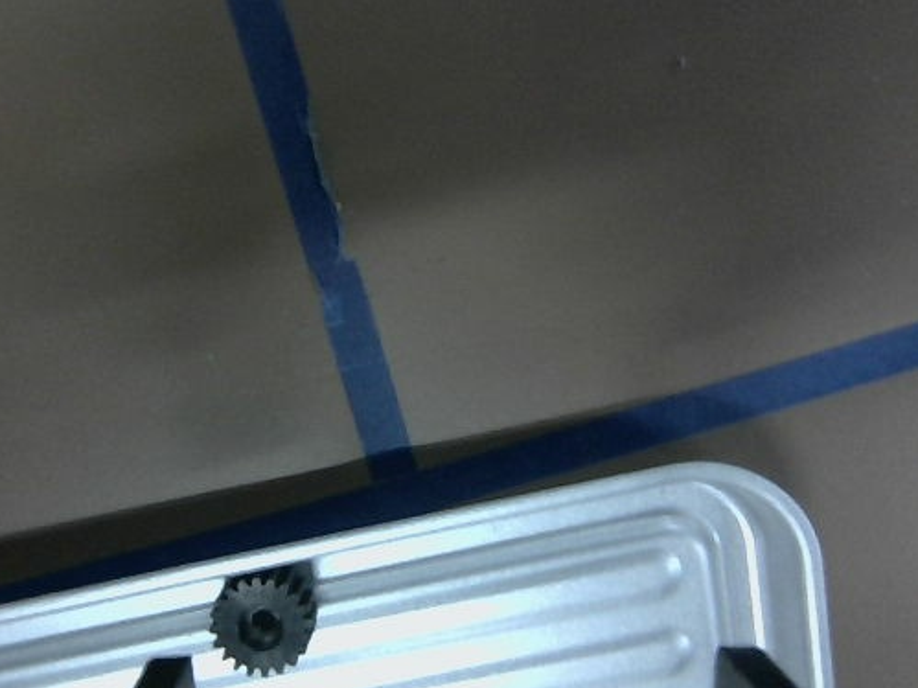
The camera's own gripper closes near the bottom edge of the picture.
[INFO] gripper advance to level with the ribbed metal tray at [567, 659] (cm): 3.4
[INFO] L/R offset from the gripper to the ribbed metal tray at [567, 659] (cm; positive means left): -3.0
